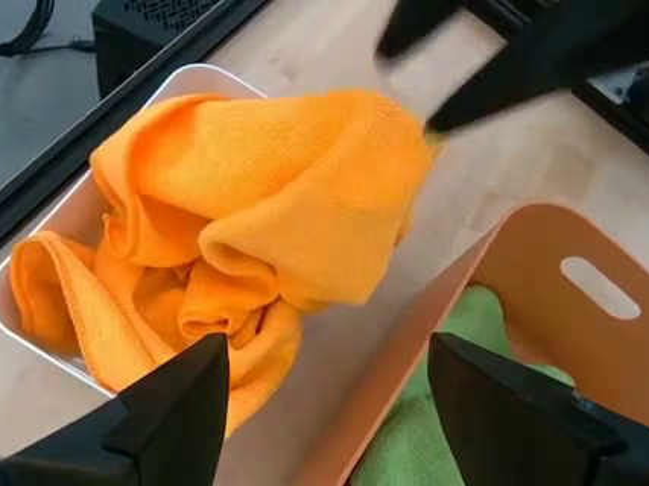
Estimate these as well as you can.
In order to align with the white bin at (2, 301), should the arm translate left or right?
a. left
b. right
a. left

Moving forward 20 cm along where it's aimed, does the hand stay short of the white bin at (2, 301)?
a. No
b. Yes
a. No

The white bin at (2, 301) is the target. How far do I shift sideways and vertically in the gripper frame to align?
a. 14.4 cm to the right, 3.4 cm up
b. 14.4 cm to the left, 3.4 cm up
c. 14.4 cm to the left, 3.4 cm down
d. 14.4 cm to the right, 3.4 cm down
c. 14.4 cm to the left, 3.4 cm down

